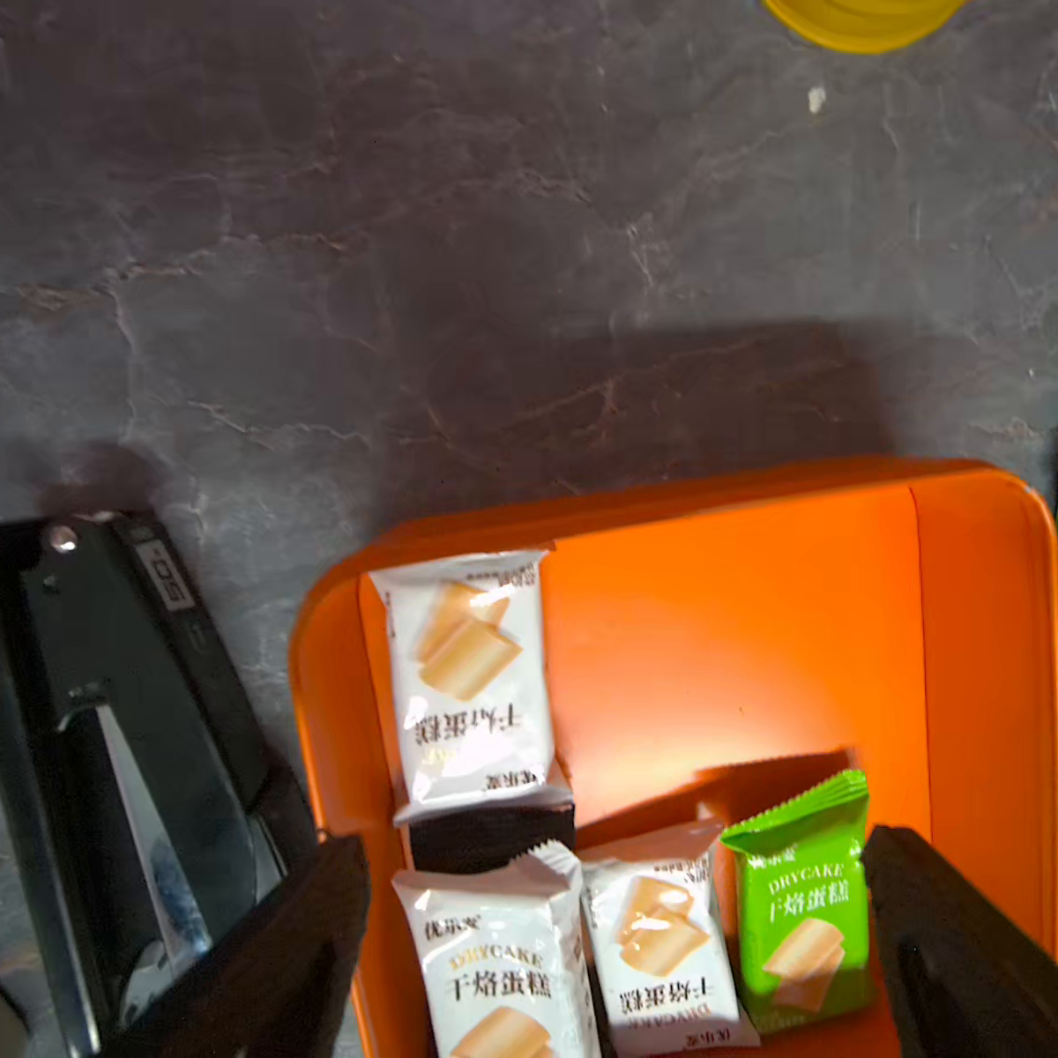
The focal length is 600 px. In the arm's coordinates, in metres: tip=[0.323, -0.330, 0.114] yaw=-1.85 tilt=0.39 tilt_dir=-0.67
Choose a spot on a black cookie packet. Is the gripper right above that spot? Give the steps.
Black cookie packet: at (493, 838)
Where the gripper would land: (571, 657)
Error right in the image ≈ -0.025 m
Error up in the image ≈ -0.050 m
Image right, in the arm's axes = (cos(yaw), sin(yaw)) = (cos(-1.85), sin(-1.85)) = (-0.276, -0.961)
Image up, in the arm's axes = (-sin(yaw), cos(yaw)) = (0.961, -0.276)
Move = error right × image right + error up × image up = -0.025 × (-0.276, -0.961) + (-0.050) × (0.961, -0.276) = (-0.041, 0.038) m
Target = tip + move = (0.323, -0.330) + (-0.041, 0.038) = (0.282, -0.292) m
Length of the move = √((-0.041)² + 0.038²) = 0.056 m
Lined up (within 0.02 m)? 0.056 ≥ 0.02, so no
